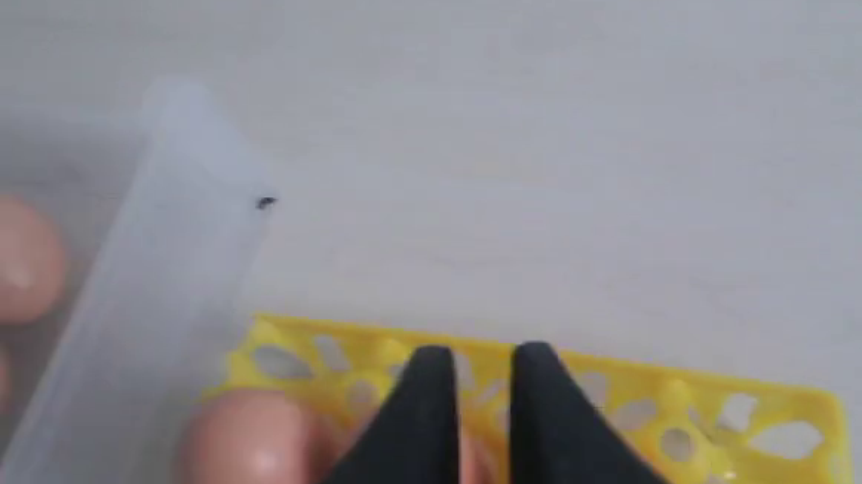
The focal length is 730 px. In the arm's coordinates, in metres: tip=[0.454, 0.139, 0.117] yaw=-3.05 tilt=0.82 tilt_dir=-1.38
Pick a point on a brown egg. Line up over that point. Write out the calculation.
Brown egg: pixel (34, 265)
Where the gripper would land: (505, 465)
Error right in the picture ≈ -0.173 m
Error up in the picture ≈ 0.072 m
Picture right, in the arm's axes = (cos(yaw), sin(yaw)) = (cos(-3.05), sin(-3.05)) = (-0.996, -0.091)
Picture up, in the arm's axes = (-sin(yaw), cos(yaw)) = (0.091, -0.996)
Move = error right · picture right + error up · picture up = -0.173 · (-0.996, -0.091) + 0.072 · (0.091, -0.996) = (0.179, -0.056) m
New position = tip + move = (0.454, 0.139) + (0.179, -0.056) = (0.633, 0.083) m
Length of the move = √(0.179² + (-0.056)²) = 0.188 m
Lined up before moving (within 0.02 m)? 0.188 ≥ 0.02, so no
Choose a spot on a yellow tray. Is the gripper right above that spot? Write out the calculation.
Yellow tray: pixel (757, 450)
Where the gripper would land: (505, 465)
Error right in the picture ≈ 0.075 m
Error up in the picture ≈ 0.007 m
Picture right, in the arm's axes = (cos(yaw), sin(yaw)) = (cos(-3.05), sin(-3.05)) = (-0.996, -0.091)
Picture up, in the arm's axes = (-sin(yaw), cos(yaw)) = (0.091, -0.996)
Move = error right · picture right + error up · picture up = 0.075 · (-0.996, -0.091) + 0.007 · (0.091, -0.996) = (-0.074, -0.014) m
New position = tip + move = (0.454, 0.139) + (-0.074, -0.014) = (0.380, 0.125) m
Length of the move = √((-0.074)² + (-0.014)²) = 0.075 m
Lined up (within 0.02 m)? 0.075 ≥ 0.02, so no
